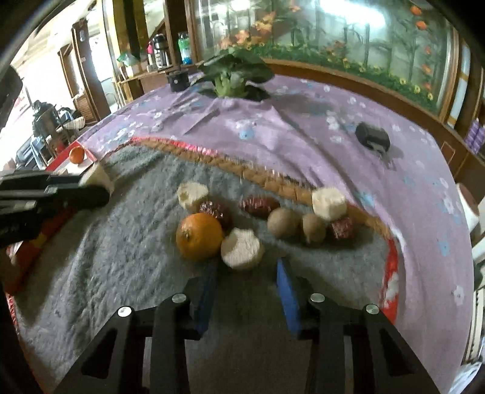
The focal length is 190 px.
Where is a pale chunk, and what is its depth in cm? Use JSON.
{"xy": [242, 248], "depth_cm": 11.8}
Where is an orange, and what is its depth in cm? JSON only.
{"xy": [200, 236], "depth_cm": 11.6}
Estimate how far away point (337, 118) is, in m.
0.28
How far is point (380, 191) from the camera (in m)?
0.17
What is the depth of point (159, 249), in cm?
13.9
